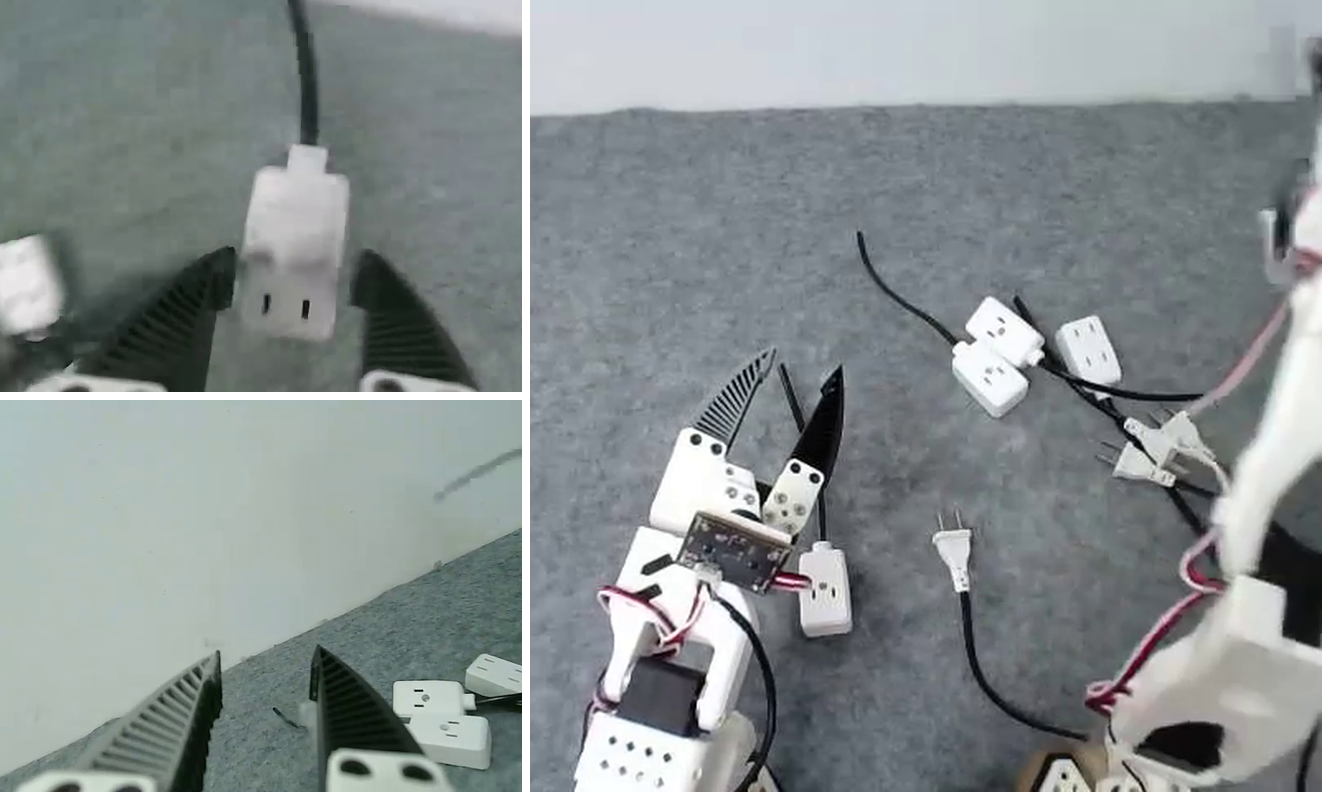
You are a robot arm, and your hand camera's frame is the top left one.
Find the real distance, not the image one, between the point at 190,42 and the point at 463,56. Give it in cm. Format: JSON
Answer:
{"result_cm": 26.6}
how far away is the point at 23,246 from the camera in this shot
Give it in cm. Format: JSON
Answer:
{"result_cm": 22.8}
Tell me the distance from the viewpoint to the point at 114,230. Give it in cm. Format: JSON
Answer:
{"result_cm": 25.0}
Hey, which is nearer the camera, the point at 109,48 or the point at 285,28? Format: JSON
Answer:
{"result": "point at 109,48"}
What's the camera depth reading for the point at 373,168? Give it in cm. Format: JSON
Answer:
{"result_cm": 31.5}
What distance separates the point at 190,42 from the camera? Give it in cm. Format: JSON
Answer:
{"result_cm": 30.2}
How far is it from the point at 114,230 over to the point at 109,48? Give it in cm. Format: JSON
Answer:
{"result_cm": 13.2}
